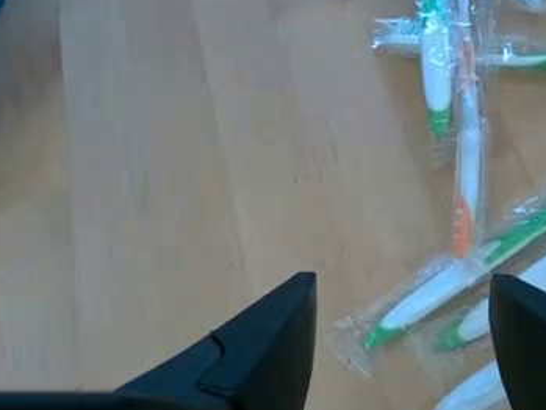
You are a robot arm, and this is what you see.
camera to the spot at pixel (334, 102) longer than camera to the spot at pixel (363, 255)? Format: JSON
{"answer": true}
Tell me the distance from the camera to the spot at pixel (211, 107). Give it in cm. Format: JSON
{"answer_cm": 29.6}
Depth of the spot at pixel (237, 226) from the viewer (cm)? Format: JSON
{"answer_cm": 26.3}
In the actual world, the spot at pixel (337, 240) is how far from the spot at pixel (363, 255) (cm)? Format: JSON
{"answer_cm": 1.5}
